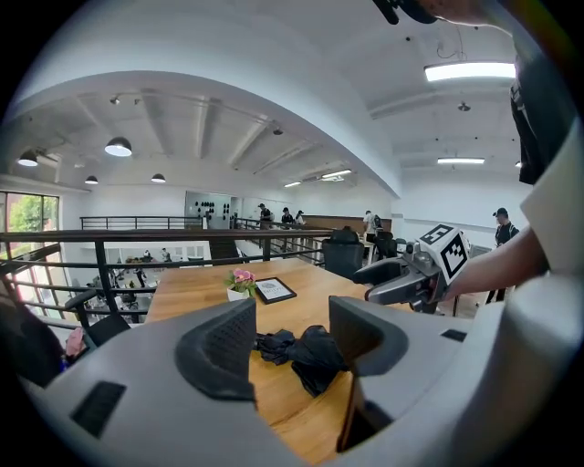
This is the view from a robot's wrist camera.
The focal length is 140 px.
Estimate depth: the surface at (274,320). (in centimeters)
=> Roughly 42.3 cm.
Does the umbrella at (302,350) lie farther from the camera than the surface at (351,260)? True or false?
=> False.
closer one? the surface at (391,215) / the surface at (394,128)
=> The surface at (394,128).
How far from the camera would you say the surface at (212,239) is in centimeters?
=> Roughly 88.9 cm.
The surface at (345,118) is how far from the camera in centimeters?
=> Roughly 164.7 cm.
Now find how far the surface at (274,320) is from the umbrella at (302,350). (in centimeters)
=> Roughly 18.6 cm.
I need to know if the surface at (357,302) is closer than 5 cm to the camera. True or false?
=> False.
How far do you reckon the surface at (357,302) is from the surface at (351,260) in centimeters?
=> Roughly 153.5 cm.
